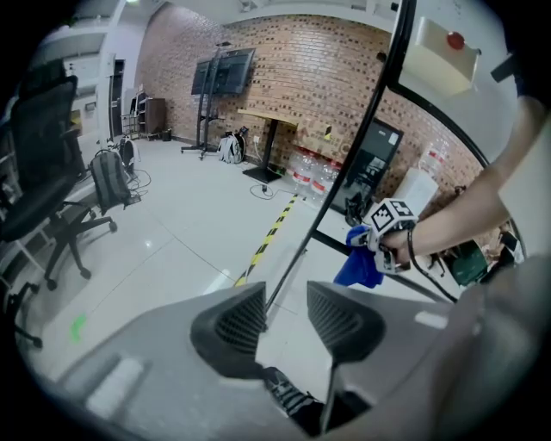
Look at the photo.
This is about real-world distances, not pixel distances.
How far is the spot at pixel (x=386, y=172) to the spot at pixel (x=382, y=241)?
Estimated: 1.66 meters.

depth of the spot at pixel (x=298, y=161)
Estimated at 1.37 meters.

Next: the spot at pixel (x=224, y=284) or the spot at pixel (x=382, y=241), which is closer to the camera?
I'd say the spot at pixel (x=382, y=241).

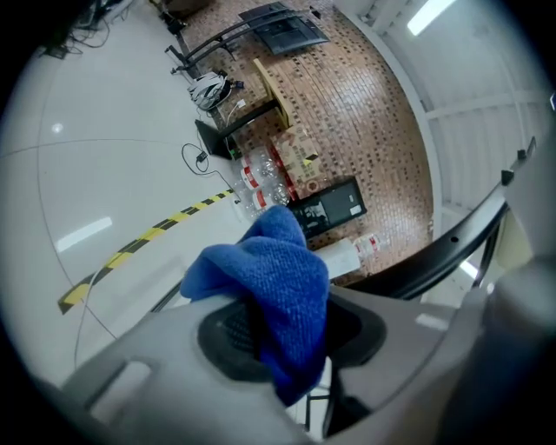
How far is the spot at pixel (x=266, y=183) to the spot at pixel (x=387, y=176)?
Estimated: 1.51 meters.

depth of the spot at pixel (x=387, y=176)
Estimated at 1.38 meters.

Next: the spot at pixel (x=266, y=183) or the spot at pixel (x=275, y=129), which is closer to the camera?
I'd say the spot at pixel (x=266, y=183).

